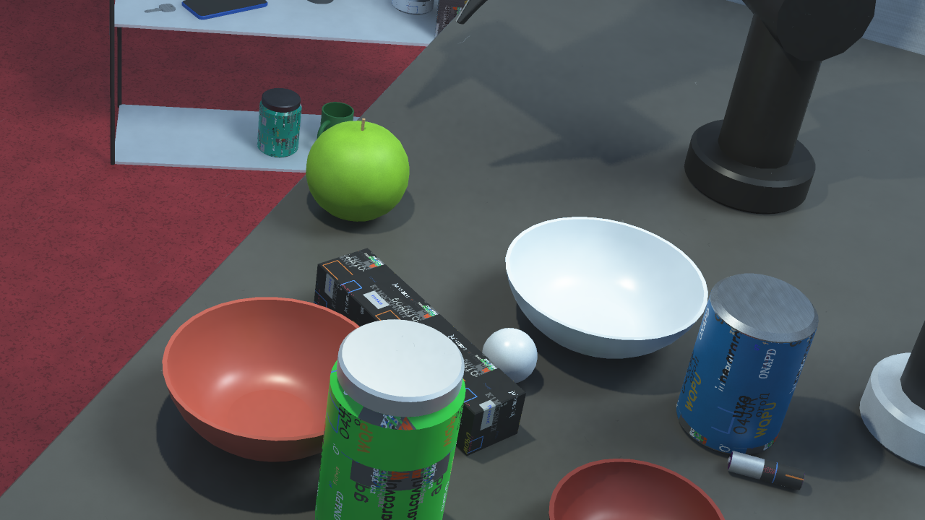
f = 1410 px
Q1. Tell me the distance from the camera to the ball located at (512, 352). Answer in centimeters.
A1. Approximately 98.7 cm.

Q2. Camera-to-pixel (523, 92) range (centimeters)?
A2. Approximately 137.5 cm.

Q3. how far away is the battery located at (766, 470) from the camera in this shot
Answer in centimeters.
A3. Approximately 95.8 cm.

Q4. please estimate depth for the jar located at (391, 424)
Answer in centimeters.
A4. Approximately 78.5 cm.

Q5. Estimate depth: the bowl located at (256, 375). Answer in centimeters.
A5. Approximately 97.1 cm.

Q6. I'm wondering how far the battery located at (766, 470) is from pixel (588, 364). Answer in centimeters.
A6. Approximately 15.7 cm.

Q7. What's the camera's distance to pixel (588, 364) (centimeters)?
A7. Approximately 104.3 cm.

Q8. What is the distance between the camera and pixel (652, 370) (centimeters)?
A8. Approximately 104.8 cm.

